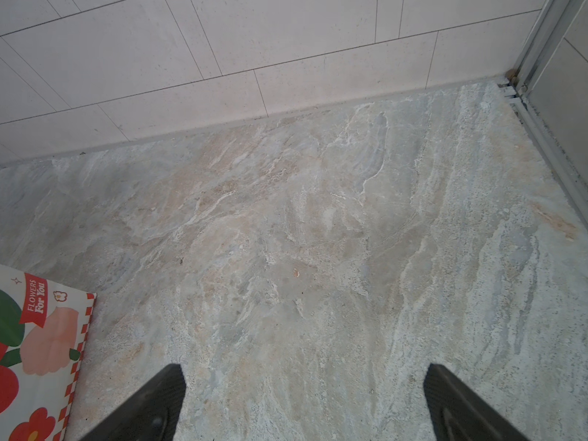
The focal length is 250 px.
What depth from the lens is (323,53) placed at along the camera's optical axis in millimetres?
435

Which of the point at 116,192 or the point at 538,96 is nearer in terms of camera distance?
the point at 538,96

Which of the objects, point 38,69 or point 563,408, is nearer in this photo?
point 563,408

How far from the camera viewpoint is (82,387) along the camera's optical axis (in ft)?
1.004

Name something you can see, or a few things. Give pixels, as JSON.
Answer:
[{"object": "bag", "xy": [7, 344]}]

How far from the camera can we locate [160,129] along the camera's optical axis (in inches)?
22.34

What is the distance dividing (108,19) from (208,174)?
0.255 m

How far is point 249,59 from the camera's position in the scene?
44.8cm

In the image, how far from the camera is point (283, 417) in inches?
9.54

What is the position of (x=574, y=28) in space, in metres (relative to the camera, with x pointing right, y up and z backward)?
(0.378, 0.241, -0.340)

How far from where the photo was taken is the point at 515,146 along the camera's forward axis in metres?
0.348

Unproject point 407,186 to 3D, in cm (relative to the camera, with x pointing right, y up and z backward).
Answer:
(16.2, 4.3, -35.1)

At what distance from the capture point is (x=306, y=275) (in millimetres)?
316

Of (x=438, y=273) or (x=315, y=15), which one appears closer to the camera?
(x=438, y=273)

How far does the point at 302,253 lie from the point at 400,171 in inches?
7.35

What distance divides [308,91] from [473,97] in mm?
281

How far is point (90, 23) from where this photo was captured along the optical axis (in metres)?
0.417

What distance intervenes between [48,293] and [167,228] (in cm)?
15.7
